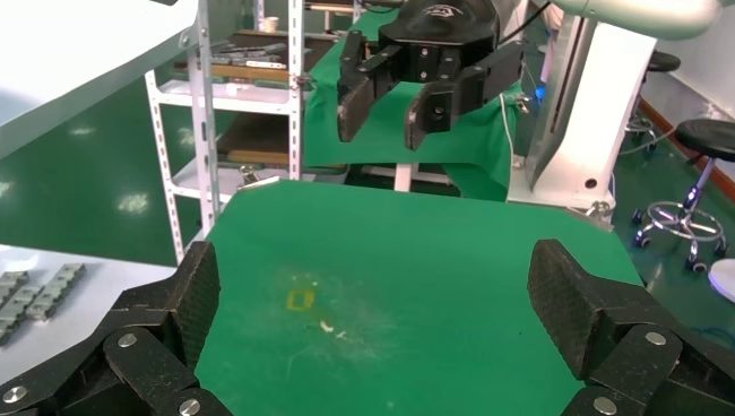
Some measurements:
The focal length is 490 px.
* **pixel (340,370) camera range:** 19.7 in
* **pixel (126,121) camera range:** 117.5 in
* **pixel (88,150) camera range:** 103.0 in
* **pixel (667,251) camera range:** 91.9 in
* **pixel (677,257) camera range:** 90.8 in
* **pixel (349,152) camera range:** 55.8 in
